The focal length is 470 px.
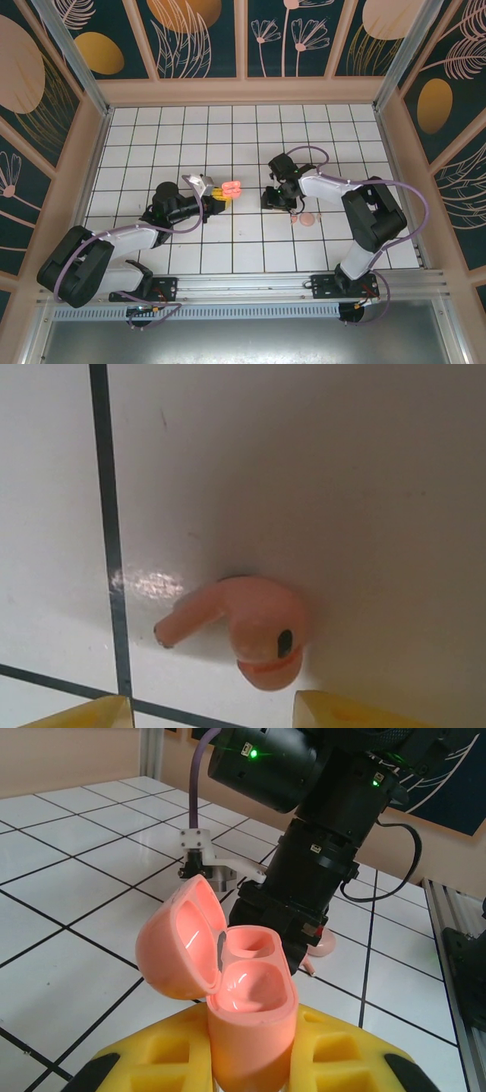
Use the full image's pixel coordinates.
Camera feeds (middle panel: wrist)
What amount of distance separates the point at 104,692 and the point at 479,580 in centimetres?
8.9

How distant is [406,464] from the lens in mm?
78

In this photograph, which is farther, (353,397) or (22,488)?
(22,488)

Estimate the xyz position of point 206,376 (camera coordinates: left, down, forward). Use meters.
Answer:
(0.006, -0.030, 0.081)

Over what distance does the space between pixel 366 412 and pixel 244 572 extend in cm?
3.7

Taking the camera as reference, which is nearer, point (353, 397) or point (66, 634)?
point (353, 397)

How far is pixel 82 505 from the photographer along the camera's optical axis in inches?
3.86

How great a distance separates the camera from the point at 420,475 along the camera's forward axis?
7.9cm

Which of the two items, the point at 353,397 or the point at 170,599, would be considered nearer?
the point at 353,397

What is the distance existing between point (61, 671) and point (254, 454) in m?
0.08

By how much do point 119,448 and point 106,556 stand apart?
2.5 centimetres

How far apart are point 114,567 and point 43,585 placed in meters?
0.02

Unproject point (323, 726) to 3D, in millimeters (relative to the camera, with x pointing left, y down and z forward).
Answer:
(-13, 28, 75)

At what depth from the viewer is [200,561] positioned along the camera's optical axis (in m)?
0.10

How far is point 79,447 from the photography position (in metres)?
0.09

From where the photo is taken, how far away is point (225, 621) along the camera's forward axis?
99 mm

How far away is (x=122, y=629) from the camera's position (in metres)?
0.11

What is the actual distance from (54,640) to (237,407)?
75mm

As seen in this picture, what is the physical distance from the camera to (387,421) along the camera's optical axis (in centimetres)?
7.7

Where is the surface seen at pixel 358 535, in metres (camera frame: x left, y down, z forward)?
(-0.020, -0.002, 0.085)

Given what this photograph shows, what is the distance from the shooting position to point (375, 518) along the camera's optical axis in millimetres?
83
